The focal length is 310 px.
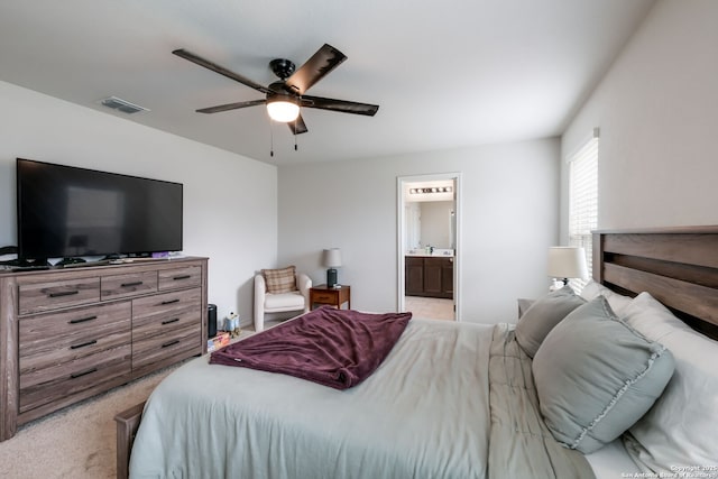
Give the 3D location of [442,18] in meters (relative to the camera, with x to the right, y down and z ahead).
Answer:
(0.45, -1.18, 1.66)

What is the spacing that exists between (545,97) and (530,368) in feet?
7.41

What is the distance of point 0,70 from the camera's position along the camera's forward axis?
217cm

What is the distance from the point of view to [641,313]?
4.30 feet

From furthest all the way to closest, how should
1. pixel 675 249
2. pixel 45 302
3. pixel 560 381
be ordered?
pixel 45 302, pixel 675 249, pixel 560 381

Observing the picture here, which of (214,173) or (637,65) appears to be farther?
(214,173)

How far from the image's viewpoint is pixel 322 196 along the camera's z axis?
4.92m

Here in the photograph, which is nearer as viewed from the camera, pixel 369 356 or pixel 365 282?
pixel 369 356

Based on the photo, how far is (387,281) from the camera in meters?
4.56

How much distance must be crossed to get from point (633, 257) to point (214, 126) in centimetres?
369

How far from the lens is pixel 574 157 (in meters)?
3.07

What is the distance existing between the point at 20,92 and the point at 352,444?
11.5 feet

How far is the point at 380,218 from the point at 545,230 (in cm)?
214

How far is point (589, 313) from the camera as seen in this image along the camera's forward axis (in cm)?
130

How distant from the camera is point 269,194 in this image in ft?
16.7

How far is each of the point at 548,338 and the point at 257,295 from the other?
12.0ft

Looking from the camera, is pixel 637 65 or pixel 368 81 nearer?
pixel 637 65

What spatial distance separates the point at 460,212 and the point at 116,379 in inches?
158

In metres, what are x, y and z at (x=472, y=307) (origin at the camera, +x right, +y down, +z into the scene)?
(1.51, 0.91, 4.09)

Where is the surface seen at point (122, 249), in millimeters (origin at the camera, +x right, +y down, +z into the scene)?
(-2211, 95, 2895)

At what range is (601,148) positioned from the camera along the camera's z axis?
2.28 metres

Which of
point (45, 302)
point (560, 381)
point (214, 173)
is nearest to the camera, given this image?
point (560, 381)

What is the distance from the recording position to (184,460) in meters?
1.39
